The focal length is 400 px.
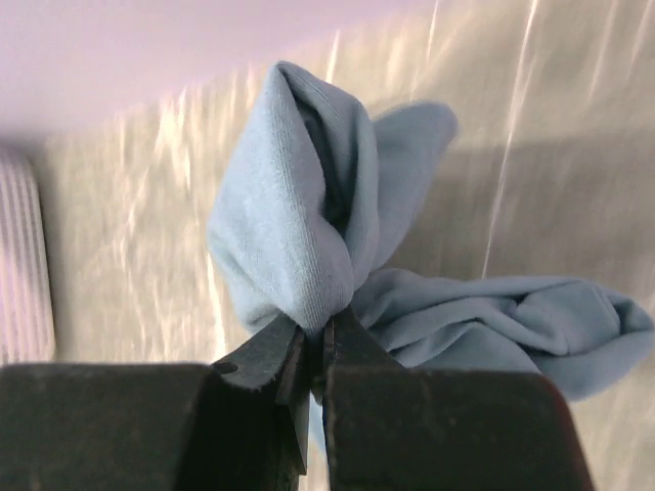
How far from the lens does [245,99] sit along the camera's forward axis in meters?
0.38

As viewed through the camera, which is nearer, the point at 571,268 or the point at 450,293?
the point at 450,293

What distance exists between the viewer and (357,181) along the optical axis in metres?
0.14

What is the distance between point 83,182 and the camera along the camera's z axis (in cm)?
50.9

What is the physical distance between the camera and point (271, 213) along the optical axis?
0.12m

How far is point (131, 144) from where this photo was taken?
460 mm

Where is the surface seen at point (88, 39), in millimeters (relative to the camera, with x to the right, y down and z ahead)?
(-204, -169, 329)

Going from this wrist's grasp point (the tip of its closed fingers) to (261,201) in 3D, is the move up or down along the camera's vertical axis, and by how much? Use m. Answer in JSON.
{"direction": "up", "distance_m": 0.031}

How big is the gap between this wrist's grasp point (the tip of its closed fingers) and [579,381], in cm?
13.1

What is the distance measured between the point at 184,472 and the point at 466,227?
0.28 meters

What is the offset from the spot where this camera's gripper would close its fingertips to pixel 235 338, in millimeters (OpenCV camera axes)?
(-93, 74, 246)

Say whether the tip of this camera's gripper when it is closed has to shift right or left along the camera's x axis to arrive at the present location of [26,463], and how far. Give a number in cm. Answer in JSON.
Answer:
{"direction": "left", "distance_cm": 1.7}

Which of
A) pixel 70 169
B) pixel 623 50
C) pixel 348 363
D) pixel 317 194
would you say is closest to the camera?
pixel 348 363

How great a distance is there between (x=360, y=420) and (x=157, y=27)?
371 mm

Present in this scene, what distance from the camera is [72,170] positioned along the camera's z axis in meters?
0.52

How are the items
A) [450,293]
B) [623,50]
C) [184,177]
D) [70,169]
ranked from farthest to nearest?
[70,169]
[184,177]
[623,50]
[450,293]

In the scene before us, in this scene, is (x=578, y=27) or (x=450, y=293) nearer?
(x=450, y=293)

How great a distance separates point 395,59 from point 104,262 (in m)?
0.41

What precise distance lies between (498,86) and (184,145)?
305 mm

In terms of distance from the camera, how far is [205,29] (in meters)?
0.33

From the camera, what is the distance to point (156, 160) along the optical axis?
44.0 centimetres

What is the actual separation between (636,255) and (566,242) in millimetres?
37

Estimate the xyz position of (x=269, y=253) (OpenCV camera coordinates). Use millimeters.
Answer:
(-19, 3, 117)

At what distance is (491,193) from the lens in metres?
0.28

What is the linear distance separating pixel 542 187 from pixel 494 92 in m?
0.07

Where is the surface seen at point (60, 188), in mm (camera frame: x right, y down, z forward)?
(-369, -73, 535)

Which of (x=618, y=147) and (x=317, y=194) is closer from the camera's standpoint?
(x=317, y=194)
